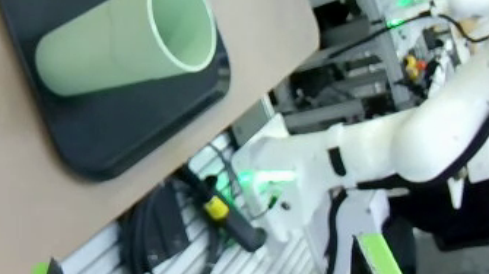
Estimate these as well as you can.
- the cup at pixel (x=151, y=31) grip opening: 72 mm
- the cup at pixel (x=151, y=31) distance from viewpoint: 394 mm
